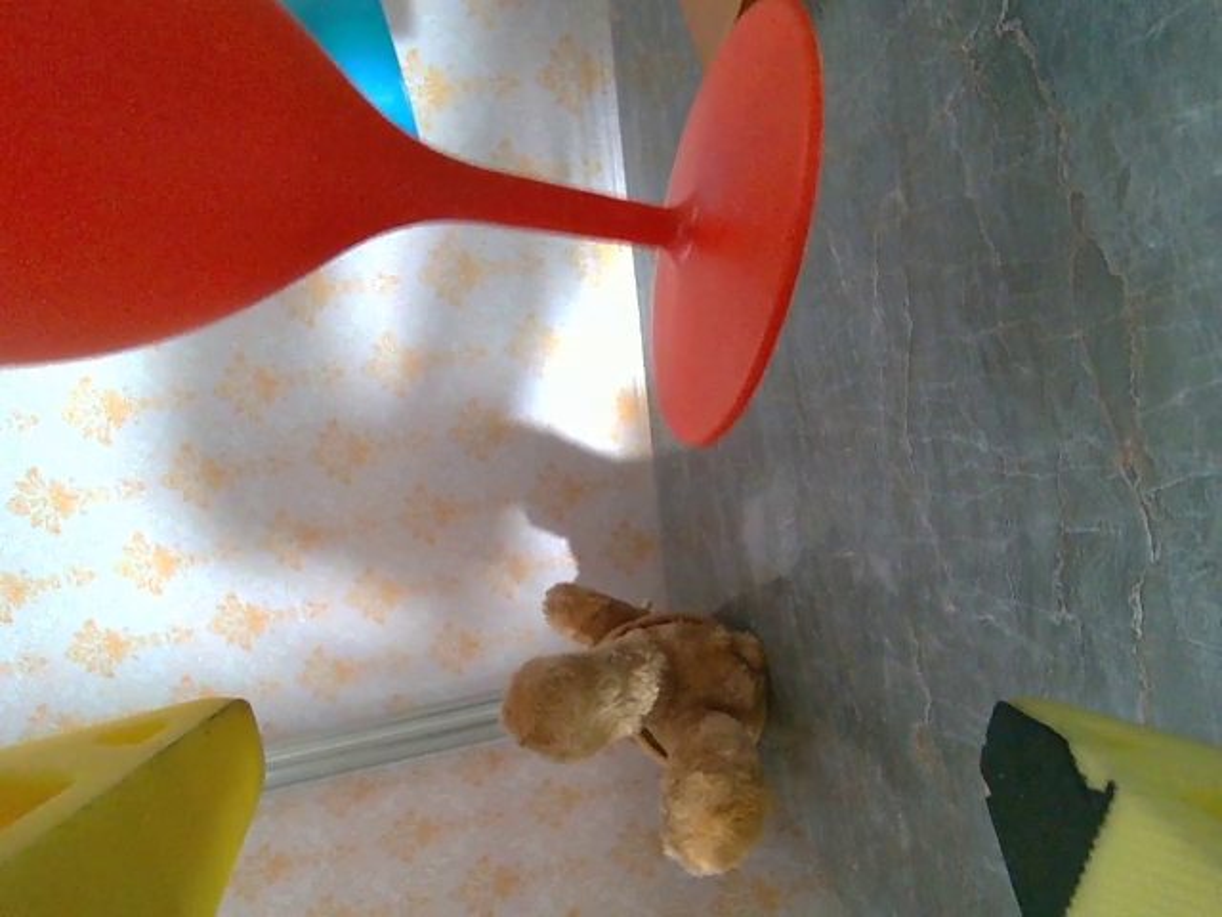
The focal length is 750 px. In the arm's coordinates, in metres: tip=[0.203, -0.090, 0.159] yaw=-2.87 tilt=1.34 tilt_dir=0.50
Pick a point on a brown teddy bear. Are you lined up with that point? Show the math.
Brown teddy bear: at (676, 682)
Spot straight below the gripper: right of the picture
Offset right in the picture ~ -0.221 m
Offset up in the picture ~ -0.329 m
Picture right, in the arm's axes = (cos(yaw), sin(yaw)) = (cos(-2.87), sin(-2.87)) = (-0.963, -0.268)
Picture up, in the arm's axes = (-sin(yaw), cos(yaw)) = (0.268, -0.963)
Move = offset right * picture right + offset up * picture up = -0.221 * (-0.963, -0.268) + (-0.329) * (0.268, -0.963) = (0.125, 0.376) m
Target = tip + move = (0.203, -0.090) + (0.125, 0.376) = (0.328, 0.286) m
Distance to move = sqrt(0.125**2 + 0.376**2) = 0.396 m
Lined up (within 0.02 m)? 0.396 >= 0.02, so no
